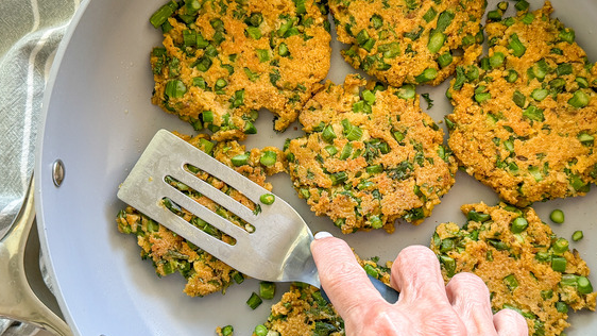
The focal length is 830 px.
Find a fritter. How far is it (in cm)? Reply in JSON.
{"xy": [538, 113], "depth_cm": 37.6}
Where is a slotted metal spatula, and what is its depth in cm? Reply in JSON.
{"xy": [254, 238], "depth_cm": 37.2}
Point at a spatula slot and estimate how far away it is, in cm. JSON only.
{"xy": [211, 201], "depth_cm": 37.7}
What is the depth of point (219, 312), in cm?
38.8
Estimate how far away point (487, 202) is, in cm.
38.6
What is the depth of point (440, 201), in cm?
38.3
